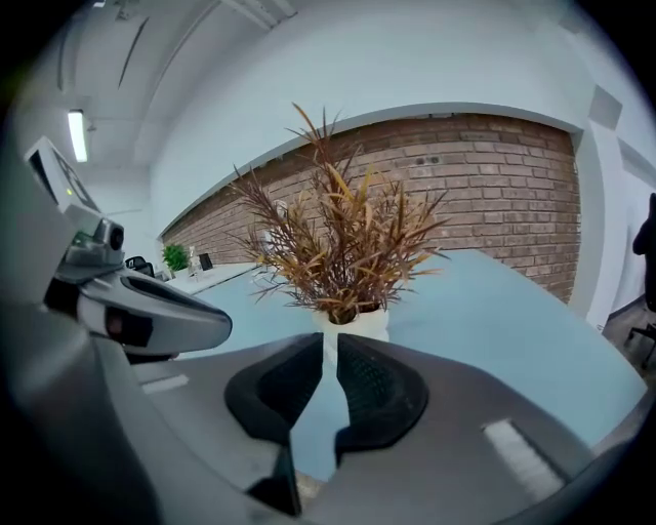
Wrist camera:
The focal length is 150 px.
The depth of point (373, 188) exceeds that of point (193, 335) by 627 millimetres.
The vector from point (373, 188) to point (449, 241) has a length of 450 millimetres.
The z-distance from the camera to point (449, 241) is 630 millimetres.
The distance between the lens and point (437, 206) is 617 millimetres.
